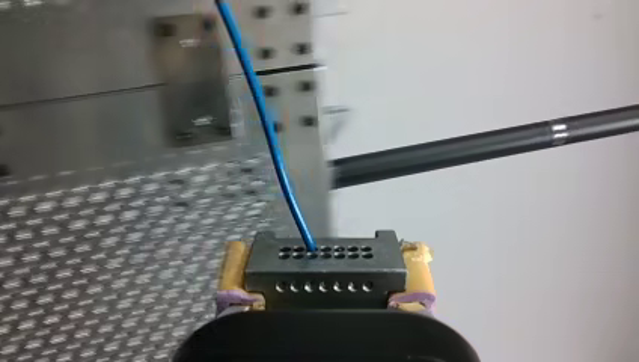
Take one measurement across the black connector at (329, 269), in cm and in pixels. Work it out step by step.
True span ≈ 4.0 cm
Edges: (244, 269), (406, 269)
Span in pixels = 406 − 244 = 162 px
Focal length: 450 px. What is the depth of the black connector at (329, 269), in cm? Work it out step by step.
Depth = focal length × true span ÷ span in pixels = 450 × 4.0 ÷ 162 = 11.1 cm
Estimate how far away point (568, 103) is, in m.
0.489
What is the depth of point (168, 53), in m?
0.349
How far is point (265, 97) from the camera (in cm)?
37.7
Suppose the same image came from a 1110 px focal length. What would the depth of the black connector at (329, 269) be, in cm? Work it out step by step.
Depth = focal length × true span ÷ span in pixels = 1110 × 4.0 ÷ 162 = 27.4 cm
